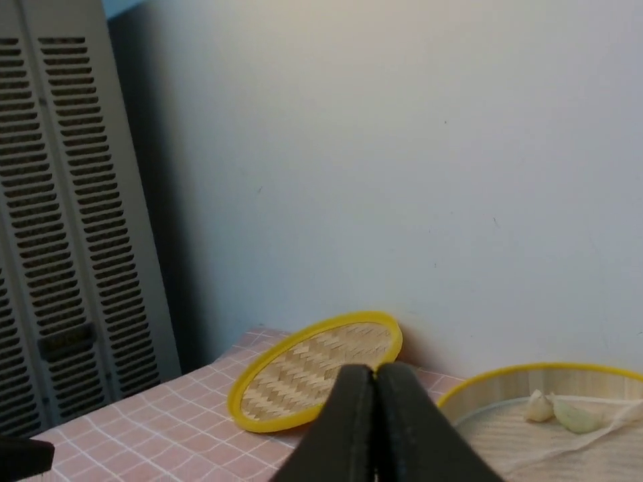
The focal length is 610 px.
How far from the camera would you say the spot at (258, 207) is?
884 mm

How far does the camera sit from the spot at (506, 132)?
576 mm

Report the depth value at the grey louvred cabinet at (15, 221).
849 mm

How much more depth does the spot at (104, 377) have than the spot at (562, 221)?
397 mm

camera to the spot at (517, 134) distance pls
569 mm

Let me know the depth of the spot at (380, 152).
691 mm

